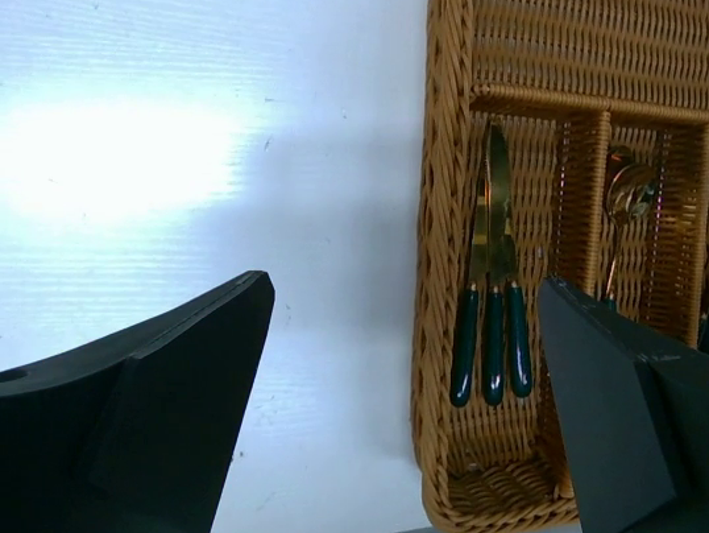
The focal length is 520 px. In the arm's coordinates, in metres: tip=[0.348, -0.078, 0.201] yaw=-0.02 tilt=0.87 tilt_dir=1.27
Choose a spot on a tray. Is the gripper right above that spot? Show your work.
Tray: pixel (672, 34)
Going straight down, the gripper lands at: (320, 236)
Gap right in the picture ~ 0.257 m
Gap up in the picture ~ 0.146 m
Picture right, in the arm's axes = (cos(yaw), sin(yaw)) = (cos(-0.02), sin(-0.02)) = (1.000, -0.020)
Picture up, in the arm's axes = (-sin(yaw), cos(yaw)) = (0.020, 1.000)
Move = gap right * picture right + gap up * picture up = 0.257 * (1.000, -0.020) + 0.146 * (0.020, 1.000) = (0.260, 0.141) m
Goal = tip + move = (0.348, -0.078) + (0.260, 0.141) = (0.608, 0.063) m
Distance to move = sqrt(0.260**2 + 0.141**2) = 0.296 m
Lined up (within 0.02 m)? 0.296 >= 0.02, so no
